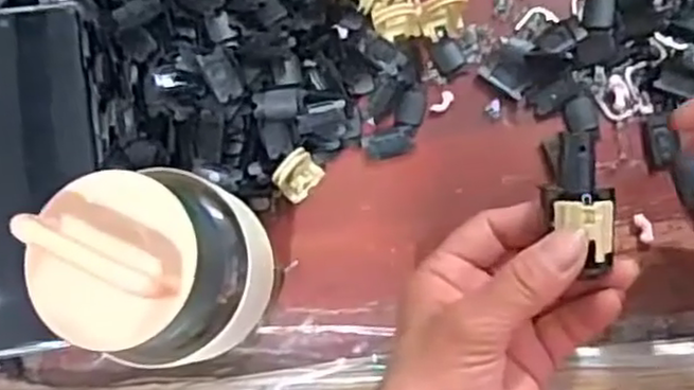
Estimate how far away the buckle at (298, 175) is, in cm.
33.5
